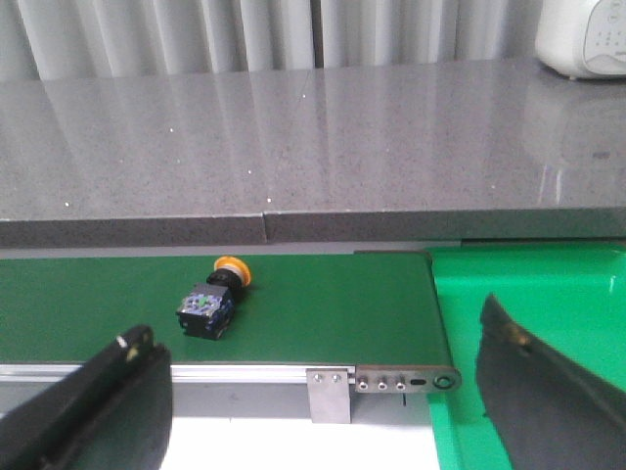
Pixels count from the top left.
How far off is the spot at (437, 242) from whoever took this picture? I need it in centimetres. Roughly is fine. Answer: Its depth is about 55 cm.
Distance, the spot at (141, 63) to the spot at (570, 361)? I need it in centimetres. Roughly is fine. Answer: I'd say 118 cm.
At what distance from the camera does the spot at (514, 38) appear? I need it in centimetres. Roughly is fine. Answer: Maybe 102 cm.
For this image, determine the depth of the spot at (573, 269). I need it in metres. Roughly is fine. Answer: About 0.54 m from the camera.
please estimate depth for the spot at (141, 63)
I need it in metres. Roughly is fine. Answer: Somewhere near 1.12 m.
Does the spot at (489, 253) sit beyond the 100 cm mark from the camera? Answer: nope
